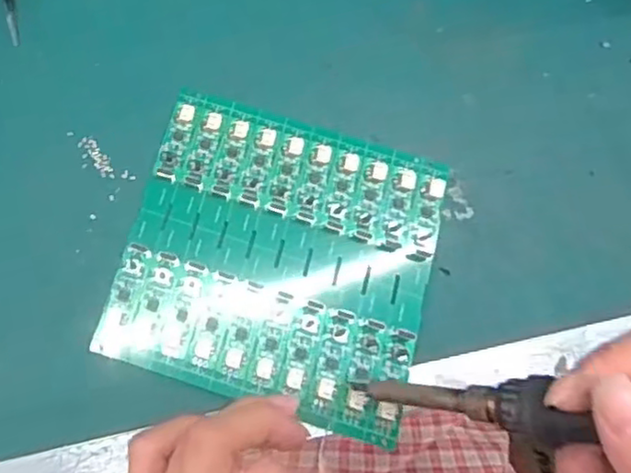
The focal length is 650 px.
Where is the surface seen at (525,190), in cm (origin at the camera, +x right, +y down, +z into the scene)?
(10.3, -2.6, 35.4)

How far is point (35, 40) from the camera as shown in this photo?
1.007 feet

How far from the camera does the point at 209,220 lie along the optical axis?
1.017 ft

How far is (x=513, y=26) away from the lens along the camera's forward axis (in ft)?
1.21

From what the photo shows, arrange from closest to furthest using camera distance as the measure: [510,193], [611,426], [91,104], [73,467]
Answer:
[611,426]
[73,467]
[91,104]
[510,193]

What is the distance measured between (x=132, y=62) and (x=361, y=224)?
142 millimetres

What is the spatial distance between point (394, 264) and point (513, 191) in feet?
0.25

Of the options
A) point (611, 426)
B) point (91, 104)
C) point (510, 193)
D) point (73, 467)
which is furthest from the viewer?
point (510, 193)

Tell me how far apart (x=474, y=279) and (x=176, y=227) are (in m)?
0.14

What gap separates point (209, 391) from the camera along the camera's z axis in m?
0.30

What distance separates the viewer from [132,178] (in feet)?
1.00

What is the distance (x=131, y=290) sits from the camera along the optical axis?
0.969ft

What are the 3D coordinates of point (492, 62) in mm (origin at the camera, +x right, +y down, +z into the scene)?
(93, -95, 363)

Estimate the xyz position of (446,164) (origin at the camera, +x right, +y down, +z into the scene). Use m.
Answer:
(0.065, -0.039, 0.350)

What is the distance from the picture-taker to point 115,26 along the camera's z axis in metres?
0.32

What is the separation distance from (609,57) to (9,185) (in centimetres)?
32.2

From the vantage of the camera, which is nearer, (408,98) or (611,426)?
(611,426)

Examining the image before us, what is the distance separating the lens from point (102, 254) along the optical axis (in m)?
0.30

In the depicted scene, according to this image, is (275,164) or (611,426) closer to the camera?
(611,426)

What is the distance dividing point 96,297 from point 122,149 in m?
0.07

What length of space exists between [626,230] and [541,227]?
1.67 inches

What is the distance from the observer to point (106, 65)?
316mm
